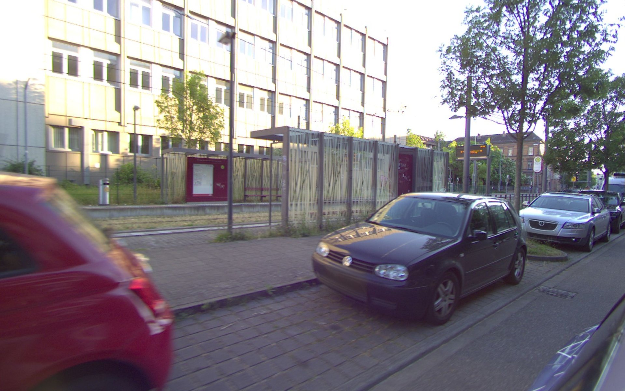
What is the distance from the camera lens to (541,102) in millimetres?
8286

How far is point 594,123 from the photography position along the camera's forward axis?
14973mm

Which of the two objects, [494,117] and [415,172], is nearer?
[494,117]

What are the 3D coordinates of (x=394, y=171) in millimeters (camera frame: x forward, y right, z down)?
(11250, 3004, -674)

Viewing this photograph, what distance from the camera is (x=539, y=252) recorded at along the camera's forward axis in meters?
7.22

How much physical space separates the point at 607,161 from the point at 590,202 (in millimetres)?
8183

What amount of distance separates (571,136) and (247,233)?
16914 mm

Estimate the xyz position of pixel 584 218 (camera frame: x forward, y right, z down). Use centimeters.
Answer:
(834, 713, 65)

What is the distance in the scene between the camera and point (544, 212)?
28.7 ft

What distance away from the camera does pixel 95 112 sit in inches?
867

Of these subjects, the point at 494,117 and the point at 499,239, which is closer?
the point at 499,239

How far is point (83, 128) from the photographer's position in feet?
71.0

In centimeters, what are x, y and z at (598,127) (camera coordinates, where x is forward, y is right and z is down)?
(1496, 1342, -286)

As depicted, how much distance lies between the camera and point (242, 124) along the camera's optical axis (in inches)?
1156

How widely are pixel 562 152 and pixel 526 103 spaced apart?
1113 centimetres

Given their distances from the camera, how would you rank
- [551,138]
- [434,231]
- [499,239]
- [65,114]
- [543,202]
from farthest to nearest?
[65,114], [551,138], [543,202], [499,239], [434,231]

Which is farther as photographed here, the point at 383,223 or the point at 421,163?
the point at 421,163

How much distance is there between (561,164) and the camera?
1690cm

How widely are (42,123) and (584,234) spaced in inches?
966

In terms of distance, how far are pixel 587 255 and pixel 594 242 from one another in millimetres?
2517

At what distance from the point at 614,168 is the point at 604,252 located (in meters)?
11.1

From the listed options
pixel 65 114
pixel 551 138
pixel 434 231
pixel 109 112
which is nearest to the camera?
pixel 434 231

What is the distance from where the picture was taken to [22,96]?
57.6ft
